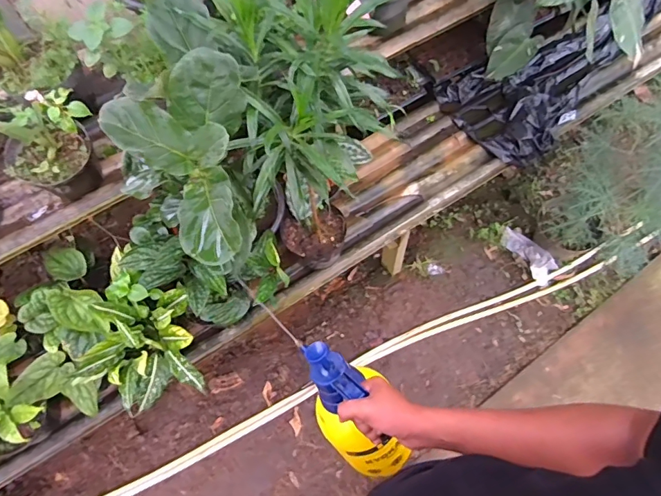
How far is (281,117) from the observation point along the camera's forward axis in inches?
35.23

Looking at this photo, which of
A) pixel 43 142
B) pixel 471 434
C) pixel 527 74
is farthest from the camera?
pixel 527 74

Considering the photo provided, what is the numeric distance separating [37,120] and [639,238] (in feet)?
5.105

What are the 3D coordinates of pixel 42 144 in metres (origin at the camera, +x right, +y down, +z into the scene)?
(-0.655, -0.236, 1.045)

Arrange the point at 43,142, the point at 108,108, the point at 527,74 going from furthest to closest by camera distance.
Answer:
the point at 527,74 > the point at 43,142 > the point at 108,108

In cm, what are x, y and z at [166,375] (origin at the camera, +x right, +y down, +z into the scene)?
(-40.1, 31.1, 111.9)

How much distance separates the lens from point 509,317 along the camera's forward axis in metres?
1.683

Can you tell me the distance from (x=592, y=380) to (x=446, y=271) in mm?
633

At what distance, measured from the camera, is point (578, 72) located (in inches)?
67.53

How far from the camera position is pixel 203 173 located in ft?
2.827

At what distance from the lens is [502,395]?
61.40 inches

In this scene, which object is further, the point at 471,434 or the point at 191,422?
the point at 191,422

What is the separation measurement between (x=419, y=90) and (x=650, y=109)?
2.306ft

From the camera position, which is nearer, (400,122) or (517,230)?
(400,122)

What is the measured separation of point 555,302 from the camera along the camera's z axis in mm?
1710

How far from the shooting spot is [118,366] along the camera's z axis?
1.098 meters

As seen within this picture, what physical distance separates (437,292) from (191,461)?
1.078 m

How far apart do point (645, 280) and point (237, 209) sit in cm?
162.3

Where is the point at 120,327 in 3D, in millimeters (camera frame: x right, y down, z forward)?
(-490, 185, 1070)

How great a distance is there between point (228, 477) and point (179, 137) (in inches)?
47.29

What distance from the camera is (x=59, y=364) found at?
1118mm

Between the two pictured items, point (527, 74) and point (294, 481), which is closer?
point (294, 481)

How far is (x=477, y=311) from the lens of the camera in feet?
5.632
